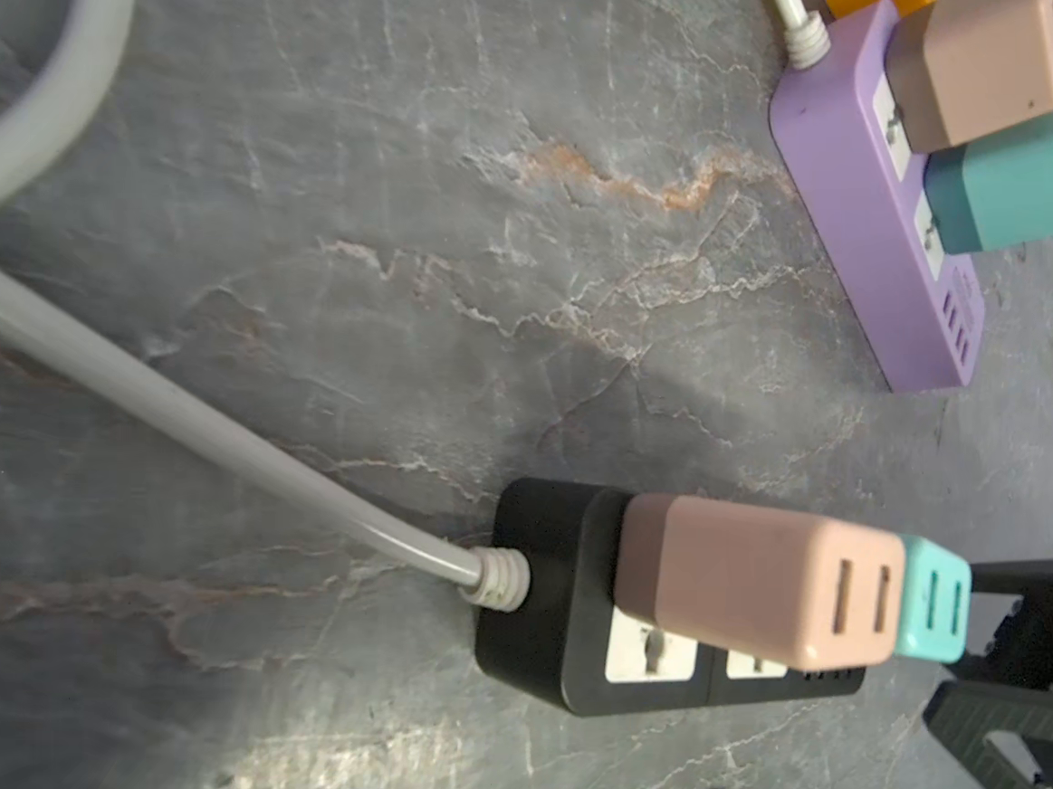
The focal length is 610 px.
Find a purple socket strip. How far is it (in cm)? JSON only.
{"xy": [857, 173], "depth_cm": 22.5}
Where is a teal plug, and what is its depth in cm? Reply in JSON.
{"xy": [1014, 185], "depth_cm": 22.6}
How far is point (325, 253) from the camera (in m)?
0.12
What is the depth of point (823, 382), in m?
0.26
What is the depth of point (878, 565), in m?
0.12
